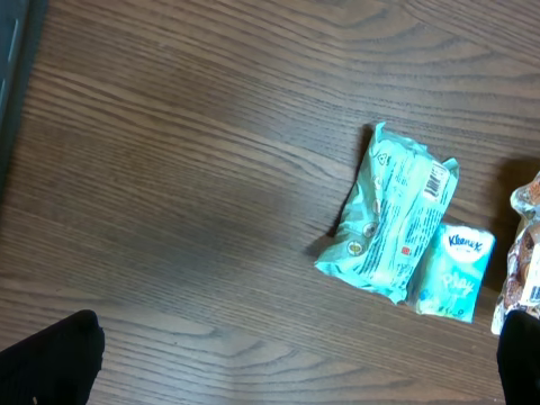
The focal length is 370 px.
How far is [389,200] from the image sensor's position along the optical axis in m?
0.269

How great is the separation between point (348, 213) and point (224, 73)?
0.143 metres

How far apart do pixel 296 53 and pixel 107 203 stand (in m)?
0.186

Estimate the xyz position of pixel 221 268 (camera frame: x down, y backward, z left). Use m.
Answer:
(0.054, -0.299, 0.040)

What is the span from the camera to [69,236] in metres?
0.291

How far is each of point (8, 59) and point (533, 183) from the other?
373mm

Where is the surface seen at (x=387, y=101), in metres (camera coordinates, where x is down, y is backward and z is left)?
(-0.080, -0.286, -0.093)

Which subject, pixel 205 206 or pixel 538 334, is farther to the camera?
pixel 205 206

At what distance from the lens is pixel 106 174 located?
0.285 metres

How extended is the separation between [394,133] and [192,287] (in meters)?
0.205

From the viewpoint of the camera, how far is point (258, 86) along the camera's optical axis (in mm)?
280

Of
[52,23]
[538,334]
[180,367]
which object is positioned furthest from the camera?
[180,367]

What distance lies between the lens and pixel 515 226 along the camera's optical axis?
305 millimetres

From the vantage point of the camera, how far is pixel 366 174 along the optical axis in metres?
0.277

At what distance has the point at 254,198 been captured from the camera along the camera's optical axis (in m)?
0.292

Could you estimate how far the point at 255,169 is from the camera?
289mm

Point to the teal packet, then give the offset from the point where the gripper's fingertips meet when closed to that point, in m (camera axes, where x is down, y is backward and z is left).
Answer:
(388,214), offset (-0.025, -0.174, -0.086)

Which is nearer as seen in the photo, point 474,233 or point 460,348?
point 474,233
